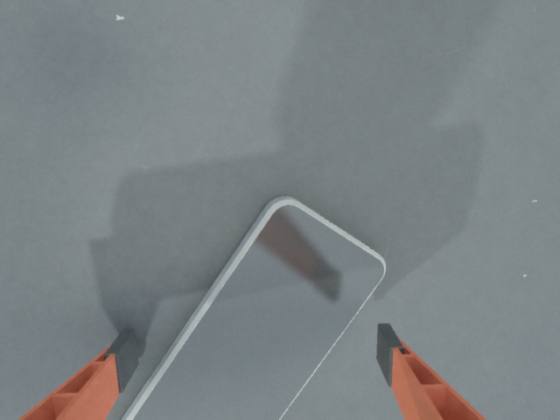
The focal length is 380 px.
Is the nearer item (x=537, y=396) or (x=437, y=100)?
(x=437, y=100)

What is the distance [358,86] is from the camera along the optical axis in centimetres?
16.3

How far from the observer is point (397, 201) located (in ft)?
0.612

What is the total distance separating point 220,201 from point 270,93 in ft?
0.162

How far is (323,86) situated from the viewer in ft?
0.521

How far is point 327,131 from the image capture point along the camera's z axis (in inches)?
6.51

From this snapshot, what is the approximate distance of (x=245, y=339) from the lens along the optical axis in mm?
175

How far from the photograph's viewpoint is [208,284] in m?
0.171

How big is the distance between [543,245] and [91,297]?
0.244 metres

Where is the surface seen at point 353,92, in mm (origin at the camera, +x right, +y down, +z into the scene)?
(32, -51, 164)

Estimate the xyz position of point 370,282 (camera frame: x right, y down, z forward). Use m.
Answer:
(0.044, 0.035, 0.186)

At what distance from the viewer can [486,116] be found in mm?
187

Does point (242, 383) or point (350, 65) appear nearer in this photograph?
point (350, 65)

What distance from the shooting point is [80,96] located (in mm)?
135

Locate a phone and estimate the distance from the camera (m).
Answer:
(263, 321), 0.175 m

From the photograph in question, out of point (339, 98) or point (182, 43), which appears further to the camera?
point (339, 98)

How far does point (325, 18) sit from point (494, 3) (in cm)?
8.2

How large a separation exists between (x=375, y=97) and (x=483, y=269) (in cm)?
12.2
